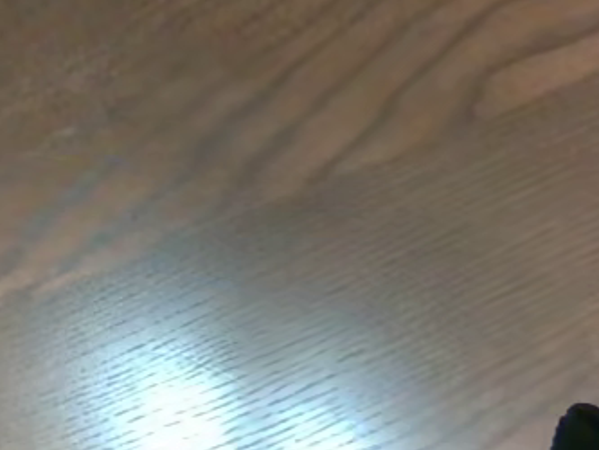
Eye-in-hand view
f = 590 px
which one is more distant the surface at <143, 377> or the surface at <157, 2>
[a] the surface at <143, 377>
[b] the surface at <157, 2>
[a]
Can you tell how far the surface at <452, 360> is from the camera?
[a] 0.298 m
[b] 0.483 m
[a]
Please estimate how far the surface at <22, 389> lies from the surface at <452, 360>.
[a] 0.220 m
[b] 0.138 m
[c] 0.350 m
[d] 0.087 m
[a]
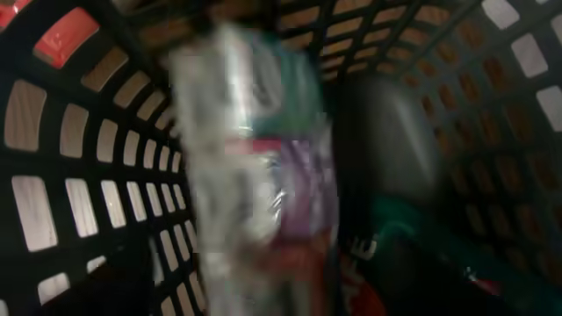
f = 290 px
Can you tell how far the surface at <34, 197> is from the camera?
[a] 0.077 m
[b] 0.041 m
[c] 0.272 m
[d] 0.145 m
[c]
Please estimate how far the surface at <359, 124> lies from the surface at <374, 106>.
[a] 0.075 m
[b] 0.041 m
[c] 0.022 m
[c]
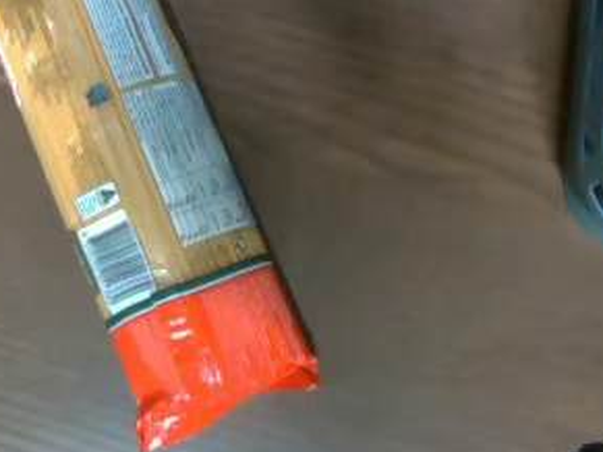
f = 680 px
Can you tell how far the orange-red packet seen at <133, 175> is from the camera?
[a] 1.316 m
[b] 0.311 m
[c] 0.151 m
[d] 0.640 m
[b]
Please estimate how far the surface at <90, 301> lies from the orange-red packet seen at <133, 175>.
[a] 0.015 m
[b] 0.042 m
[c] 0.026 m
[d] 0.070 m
[d]
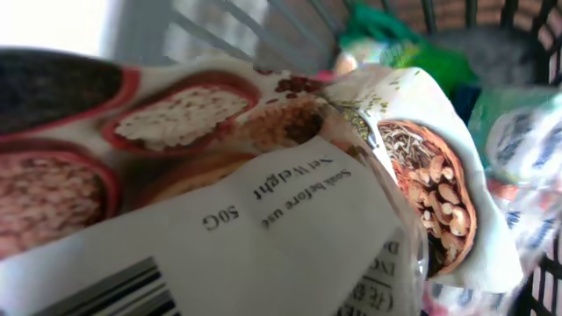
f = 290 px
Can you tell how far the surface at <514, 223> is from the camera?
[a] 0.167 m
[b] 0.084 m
[a]
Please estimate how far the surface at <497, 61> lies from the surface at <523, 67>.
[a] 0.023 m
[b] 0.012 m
[a]
